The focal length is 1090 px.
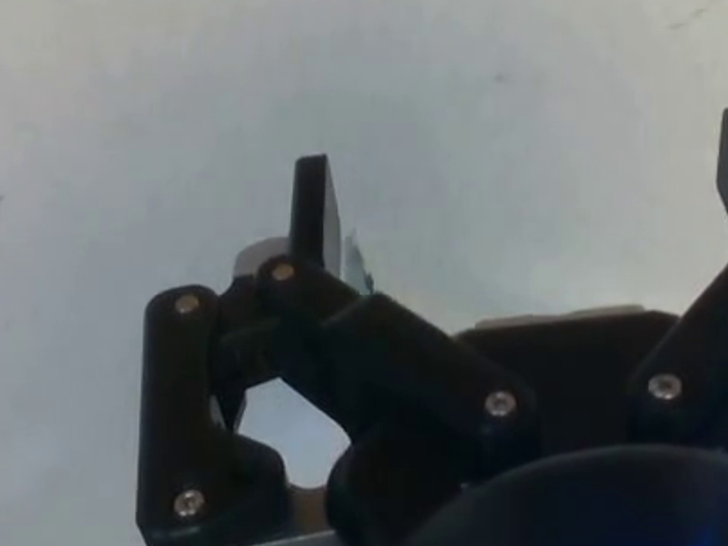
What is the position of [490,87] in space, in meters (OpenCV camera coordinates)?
(0.050, -0.073, 0.436)

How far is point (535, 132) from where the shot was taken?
1.473 ft

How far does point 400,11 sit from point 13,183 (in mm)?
183

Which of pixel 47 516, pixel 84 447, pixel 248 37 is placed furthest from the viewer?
pixel 47 516

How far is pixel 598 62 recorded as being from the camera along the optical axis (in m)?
0.428

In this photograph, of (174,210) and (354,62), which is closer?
(354,62)

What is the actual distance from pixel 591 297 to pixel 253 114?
0.579 feet

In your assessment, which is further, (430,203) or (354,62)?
(430,203)

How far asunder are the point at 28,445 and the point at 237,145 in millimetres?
231

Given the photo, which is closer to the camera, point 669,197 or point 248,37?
point 248,37

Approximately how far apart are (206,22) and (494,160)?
128mm

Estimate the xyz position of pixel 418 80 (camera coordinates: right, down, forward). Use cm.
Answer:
(2.1, -7.6, 43.6)

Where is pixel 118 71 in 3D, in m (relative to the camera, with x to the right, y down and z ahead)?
(-0.096, -0.079, 0.438)

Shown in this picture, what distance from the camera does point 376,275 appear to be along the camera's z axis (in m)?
0.500

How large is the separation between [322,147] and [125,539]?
303mm

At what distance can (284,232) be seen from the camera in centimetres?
48.7

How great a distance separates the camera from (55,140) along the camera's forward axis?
460 millimetres

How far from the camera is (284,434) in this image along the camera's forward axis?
0.574m

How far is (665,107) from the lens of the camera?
43.9 centimetres

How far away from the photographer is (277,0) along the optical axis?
0.417 meters

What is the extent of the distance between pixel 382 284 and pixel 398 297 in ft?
0.035

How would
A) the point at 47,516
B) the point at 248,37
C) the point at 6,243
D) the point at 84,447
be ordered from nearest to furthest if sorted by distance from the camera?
the point at 248,37 → the point at 6,243 → the point at 84,447 → the point at 47,516

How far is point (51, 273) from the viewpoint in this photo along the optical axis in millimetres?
508
